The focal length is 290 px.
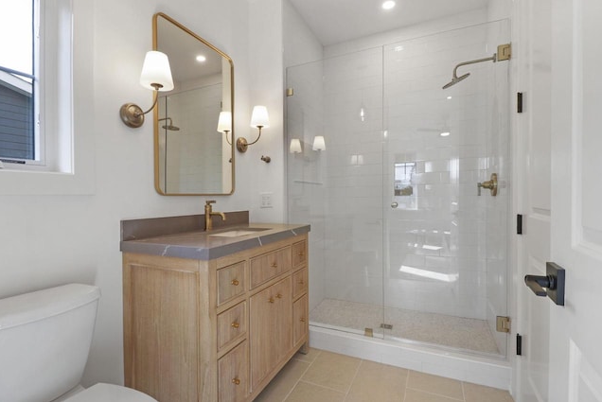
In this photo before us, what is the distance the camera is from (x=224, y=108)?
2098 millimetres

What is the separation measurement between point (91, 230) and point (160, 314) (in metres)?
0.49

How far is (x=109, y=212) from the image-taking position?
1354 millimetres

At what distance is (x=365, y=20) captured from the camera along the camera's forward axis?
273 cm

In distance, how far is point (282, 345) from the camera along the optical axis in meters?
1.72

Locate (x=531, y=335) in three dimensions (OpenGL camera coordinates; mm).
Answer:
(1082, -631, -1355)

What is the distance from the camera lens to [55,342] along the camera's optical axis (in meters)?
0.95

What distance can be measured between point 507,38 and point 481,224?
4.56 feet

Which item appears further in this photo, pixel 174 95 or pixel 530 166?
pixel 174 95

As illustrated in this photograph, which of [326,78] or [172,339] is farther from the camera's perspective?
[326,78]

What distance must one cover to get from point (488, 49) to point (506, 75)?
23.2 inches

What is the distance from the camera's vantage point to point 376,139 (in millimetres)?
2733

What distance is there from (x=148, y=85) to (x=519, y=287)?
216 cm

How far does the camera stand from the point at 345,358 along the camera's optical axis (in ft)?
6.69

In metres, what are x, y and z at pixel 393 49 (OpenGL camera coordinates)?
(0.85, 1.40, -2.66)

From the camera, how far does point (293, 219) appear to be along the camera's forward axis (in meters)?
2.49

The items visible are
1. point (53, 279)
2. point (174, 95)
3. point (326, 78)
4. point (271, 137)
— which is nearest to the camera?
point (53, 279)

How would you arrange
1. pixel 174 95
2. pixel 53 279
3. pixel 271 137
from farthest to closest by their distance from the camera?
pixel 271 137, pixel 174 95, pixel 53 279

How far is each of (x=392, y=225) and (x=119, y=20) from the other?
2.44 metres

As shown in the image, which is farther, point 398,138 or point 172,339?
point 398,138

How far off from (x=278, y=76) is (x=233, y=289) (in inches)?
69.6

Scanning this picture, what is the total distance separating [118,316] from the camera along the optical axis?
1.38 m

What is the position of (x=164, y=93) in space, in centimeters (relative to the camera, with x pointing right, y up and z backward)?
(-78, 61, -163)
